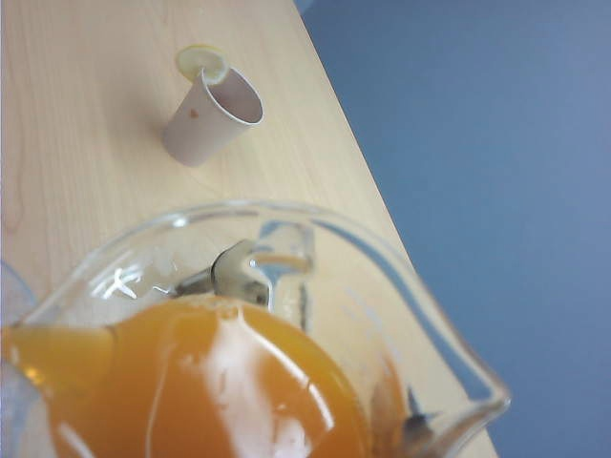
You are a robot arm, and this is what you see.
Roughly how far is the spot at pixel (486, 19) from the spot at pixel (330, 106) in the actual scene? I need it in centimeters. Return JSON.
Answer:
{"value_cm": 102.7}
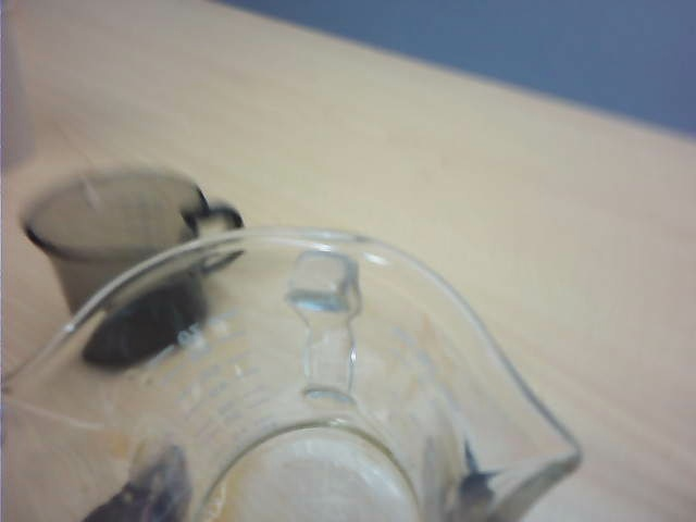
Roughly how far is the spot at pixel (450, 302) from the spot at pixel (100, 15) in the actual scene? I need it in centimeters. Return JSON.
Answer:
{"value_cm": 56.2}
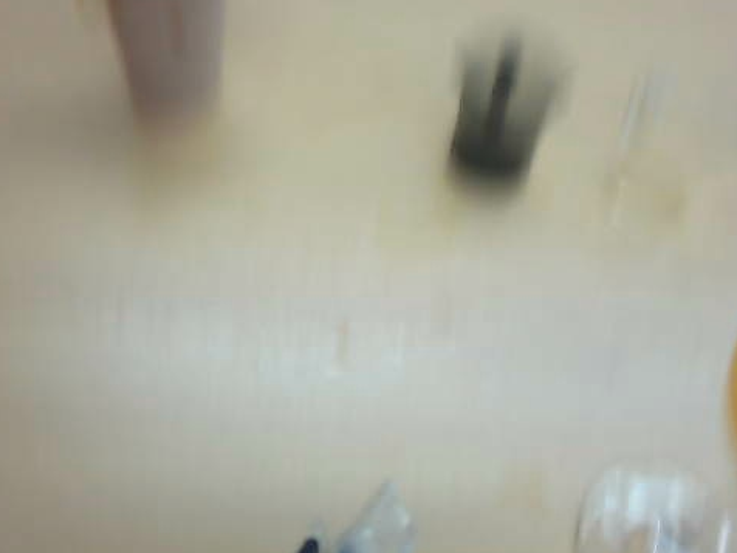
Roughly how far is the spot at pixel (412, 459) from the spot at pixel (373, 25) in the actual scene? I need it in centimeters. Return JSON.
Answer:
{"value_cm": 32.8}
